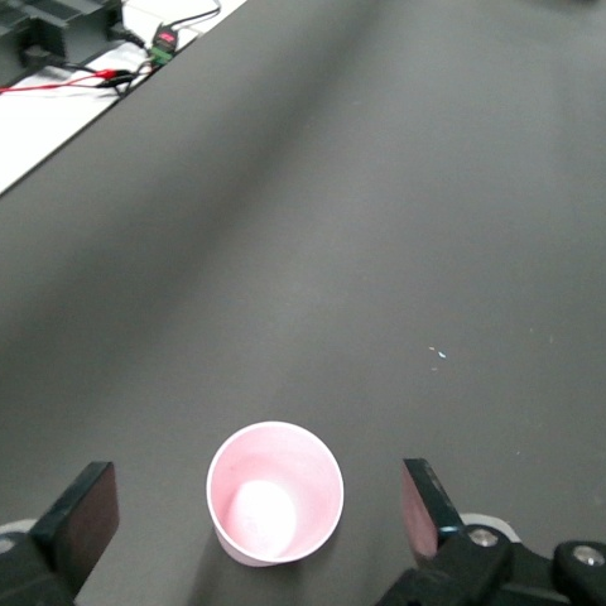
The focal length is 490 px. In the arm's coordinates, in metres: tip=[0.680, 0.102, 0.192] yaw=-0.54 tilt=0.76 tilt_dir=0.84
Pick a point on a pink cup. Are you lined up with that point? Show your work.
Pink cup: pixel (275, 485)
Going straight down, the gripper lands at: (228, 581)
Error right in the image ≈ 0.030 m
Error up in the image ≈ 0.060 m
Image right, in the arm's axes = (cos(yaw), sin(yaw)) = (cos(-0.54), sin(-0.54)) = (0.858, -0.514)
Image up, in the arm's axes = (-sin(yaw), cos(yaw)) = (0.514, 0.858)
Move = error right · image right + error up · image up = 0.030 · (0.858, -0.514) + 0.060 · (0.514, 0.858) = (0.057, 0.036) m
Goal = tip + move = (0.680, 0.102) + (0.057, 0.036) = (0.737, 0.138) m
Length of the move = √(0.057² + 0.036²) = 0.067 m
Lined up (within 0.02 m)? 0.067 ≥ 0.02, so no
